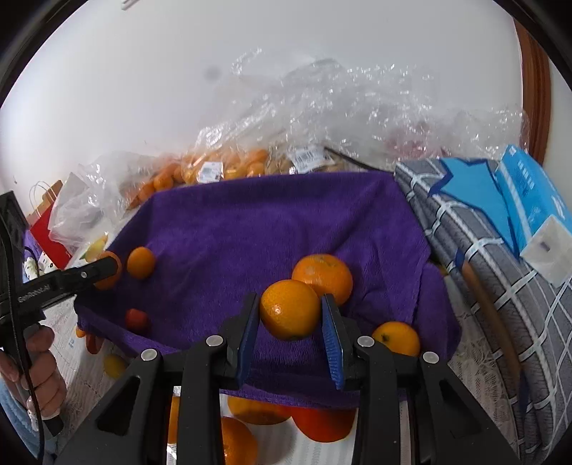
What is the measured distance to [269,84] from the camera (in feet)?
0.973

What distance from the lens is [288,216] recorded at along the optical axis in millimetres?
232

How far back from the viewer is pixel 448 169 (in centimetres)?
18.4

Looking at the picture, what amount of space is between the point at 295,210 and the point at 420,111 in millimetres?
261

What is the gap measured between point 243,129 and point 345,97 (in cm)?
17.3

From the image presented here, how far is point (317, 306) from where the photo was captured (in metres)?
0.111

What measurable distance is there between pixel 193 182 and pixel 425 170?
0.346 m

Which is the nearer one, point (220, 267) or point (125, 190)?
point (220, 267)

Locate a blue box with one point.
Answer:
(533, 200)

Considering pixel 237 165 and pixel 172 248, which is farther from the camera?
pixel 237 165

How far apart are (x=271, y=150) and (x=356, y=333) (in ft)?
0.962

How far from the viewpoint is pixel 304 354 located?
0.425 feet

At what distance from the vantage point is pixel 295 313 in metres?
0.103

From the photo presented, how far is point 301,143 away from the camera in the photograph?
282 mm

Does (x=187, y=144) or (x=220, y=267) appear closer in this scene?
(x=220, y=267)

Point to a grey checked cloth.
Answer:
(483, 258)

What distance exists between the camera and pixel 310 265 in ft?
0.471

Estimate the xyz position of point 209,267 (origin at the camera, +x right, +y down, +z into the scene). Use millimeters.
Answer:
(-77, 23, 201)

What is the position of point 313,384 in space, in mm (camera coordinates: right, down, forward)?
(12, 69, 91)
